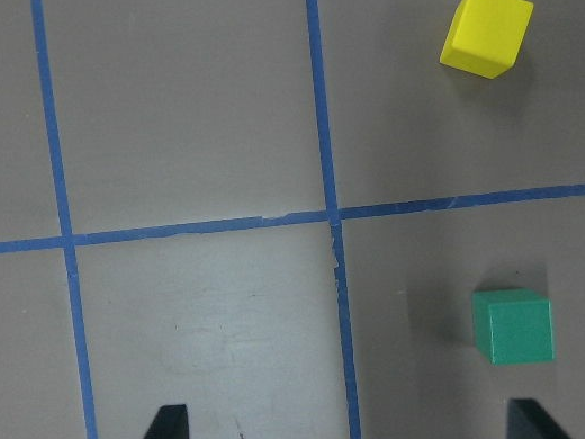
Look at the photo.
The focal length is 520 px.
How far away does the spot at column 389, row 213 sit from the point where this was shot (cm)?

45.6cm

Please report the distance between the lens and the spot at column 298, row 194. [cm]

46.1cm

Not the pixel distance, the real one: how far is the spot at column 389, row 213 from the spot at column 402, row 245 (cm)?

3.1cm

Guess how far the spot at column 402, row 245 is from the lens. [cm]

45.7cm

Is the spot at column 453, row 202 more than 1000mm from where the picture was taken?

no

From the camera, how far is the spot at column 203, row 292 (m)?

0.471m

